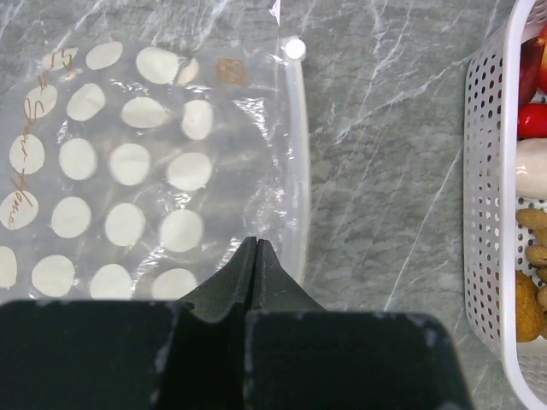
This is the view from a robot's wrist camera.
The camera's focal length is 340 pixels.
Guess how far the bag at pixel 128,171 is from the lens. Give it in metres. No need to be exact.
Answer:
About 0.29 metres
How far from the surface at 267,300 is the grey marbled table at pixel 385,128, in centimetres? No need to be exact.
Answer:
About 27 centimetres
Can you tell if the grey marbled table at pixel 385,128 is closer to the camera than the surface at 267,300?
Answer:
No
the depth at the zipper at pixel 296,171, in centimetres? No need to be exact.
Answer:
About 30 centimetres
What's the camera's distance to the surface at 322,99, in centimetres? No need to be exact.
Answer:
About 31 centimetres
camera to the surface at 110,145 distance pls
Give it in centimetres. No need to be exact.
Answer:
About 29 centimetres
